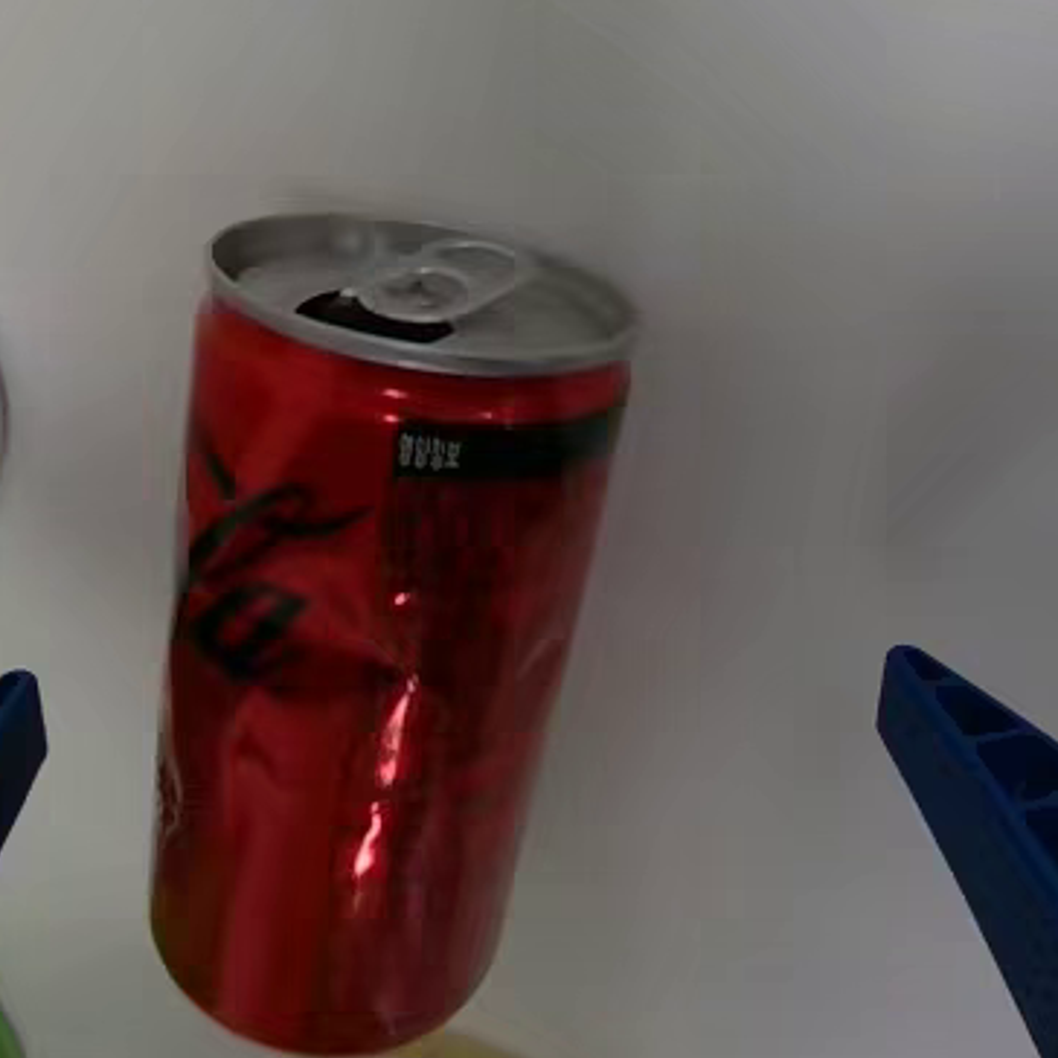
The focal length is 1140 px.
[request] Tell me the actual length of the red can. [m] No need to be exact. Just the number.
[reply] 0.11
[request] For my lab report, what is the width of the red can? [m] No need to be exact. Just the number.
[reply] 0.05
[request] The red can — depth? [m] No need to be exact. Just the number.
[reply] 0.13
